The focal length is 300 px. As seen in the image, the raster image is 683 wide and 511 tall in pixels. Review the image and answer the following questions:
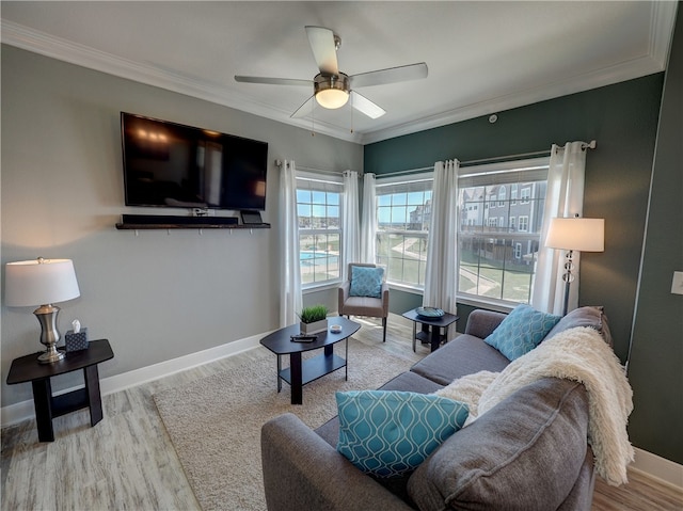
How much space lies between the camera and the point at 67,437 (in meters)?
2.01

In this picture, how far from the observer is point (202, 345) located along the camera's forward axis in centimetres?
306

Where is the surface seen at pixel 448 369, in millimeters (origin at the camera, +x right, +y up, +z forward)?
(729, -776, 2023)

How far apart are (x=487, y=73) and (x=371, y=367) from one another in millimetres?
2865

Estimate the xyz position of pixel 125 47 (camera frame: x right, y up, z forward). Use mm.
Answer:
(-1593, 1534, 2195)

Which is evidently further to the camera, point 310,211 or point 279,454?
point 310,211

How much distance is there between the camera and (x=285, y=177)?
3.46m

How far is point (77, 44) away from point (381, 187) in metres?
3.41

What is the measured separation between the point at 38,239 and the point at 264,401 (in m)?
2.05

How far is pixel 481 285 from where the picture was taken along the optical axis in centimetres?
352

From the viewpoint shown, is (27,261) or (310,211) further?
(310,211)

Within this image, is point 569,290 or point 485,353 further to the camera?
point 569,290

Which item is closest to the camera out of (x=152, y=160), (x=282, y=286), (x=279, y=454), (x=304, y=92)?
(x=279, y=454)

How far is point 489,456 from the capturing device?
2.44 ft

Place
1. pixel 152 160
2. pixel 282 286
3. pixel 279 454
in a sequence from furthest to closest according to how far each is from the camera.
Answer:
1. pixel 282 286
2. pixel 152 160
3. pixel 279 454

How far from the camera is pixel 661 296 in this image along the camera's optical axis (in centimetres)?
166

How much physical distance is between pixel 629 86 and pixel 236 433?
404 centimetres

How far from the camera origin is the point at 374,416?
983 millimetres

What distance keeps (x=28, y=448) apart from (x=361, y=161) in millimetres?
4419

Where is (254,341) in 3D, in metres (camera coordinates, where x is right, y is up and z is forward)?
(-1.01, -1.00, 3.45)

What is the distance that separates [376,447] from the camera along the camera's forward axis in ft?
3.16

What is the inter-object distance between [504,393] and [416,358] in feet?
6.63

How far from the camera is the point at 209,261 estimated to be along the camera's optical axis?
3.04 meters
